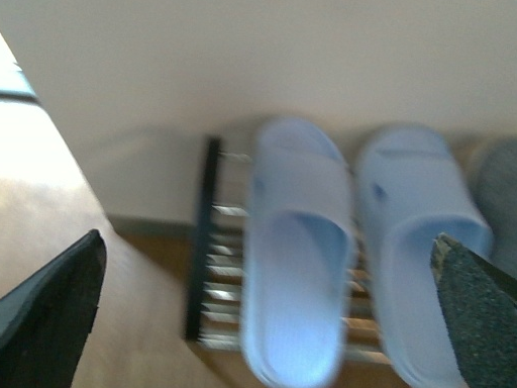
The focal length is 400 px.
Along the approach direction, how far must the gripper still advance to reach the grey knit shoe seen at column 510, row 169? 23.8 cm
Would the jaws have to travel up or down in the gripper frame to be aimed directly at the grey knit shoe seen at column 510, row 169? down
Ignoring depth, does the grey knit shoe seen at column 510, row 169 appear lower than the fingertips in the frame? no
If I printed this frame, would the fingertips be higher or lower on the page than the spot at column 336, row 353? higher
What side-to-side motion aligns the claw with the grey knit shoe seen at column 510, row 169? 25.2 cm to the right
